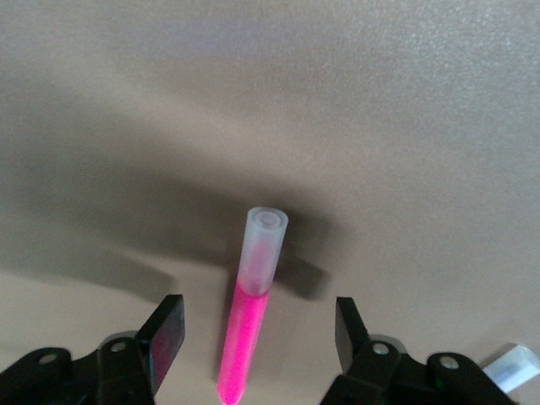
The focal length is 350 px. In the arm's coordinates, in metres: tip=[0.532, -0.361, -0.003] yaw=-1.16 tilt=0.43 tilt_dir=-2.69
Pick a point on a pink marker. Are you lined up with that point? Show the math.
Pink marker: at (247, 330)
Going straight down, the gripper lands at: (258, 325)
Gap right in the picture: about -0.005 m
Gap up in the picture: about 0.006 m
Picture right, in the arm's axes = (cos(yaw), sin(yaw)) = (cos(-1.16), sin(-1.16)) = (0.399, -0.917)
Picture up, in the arm's axes = (-sin(yaw), cos(yaw)) = (0.917, 0.399)
Move = gap right * picture right + gap up * picture up = -0.005 * (0.399, -0.917) + 0.006 * (0.917, 0.399) = (0.004, 0.007) m
New position = tip + move = (0.532, -0.361) + (0.004, 0.007) = (0.536, -0.354) m
Distance to move = sqrt(0.004^2 + 0.007^2) = 0.008 m
Lined up (within 0.02 m)? 0.008 < 0.02, so yes
